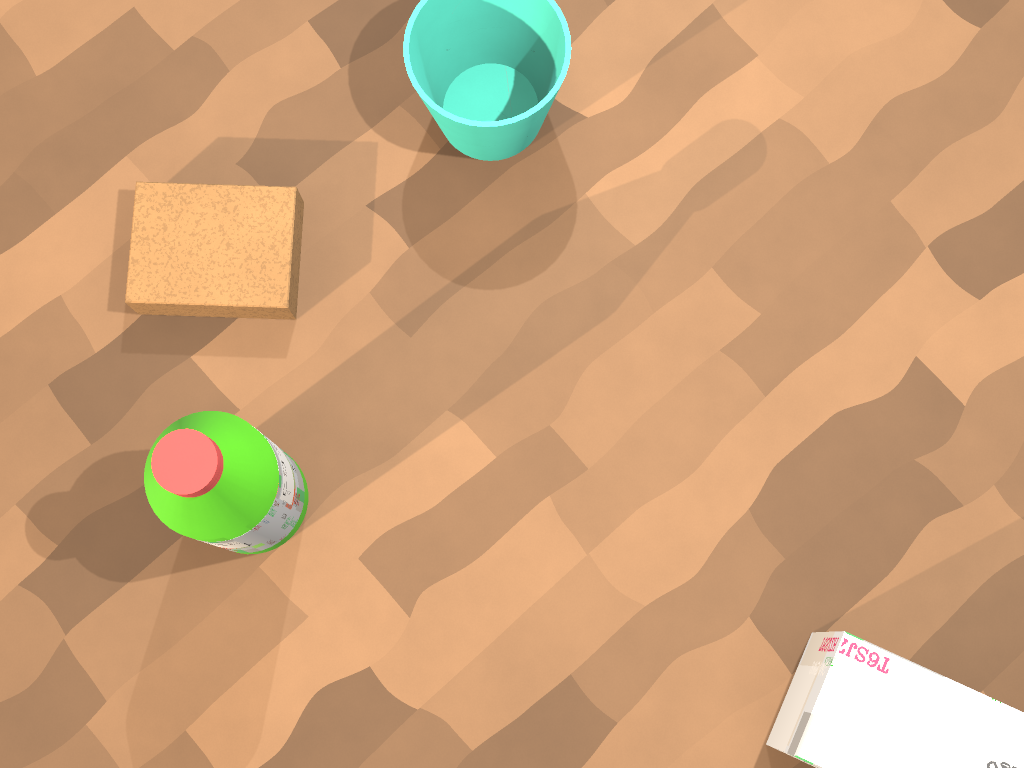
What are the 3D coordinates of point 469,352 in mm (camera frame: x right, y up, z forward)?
(-24, 18, 794)

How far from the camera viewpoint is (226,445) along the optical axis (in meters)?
0.65

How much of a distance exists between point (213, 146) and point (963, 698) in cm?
51.6

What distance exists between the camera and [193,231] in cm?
77.8

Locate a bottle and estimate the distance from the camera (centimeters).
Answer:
(225,484), 64.2 centimeters

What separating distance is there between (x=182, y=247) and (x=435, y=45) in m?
0.18

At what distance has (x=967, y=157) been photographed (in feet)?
2.67

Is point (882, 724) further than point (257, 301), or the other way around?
point (257, 301)

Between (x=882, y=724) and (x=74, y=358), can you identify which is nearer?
(x=882, y=724)

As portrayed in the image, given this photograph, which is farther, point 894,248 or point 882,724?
point 894,248

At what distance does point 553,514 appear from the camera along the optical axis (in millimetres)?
777

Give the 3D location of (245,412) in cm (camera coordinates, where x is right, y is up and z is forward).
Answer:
(-15.3, -1.6, 78.9)

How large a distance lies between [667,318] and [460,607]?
0.20 m

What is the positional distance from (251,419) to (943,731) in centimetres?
40.6

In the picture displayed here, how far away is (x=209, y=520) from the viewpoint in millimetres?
652

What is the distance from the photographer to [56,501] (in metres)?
0.78

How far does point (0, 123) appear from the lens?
82.2 centimetres

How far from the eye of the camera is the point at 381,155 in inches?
32.15
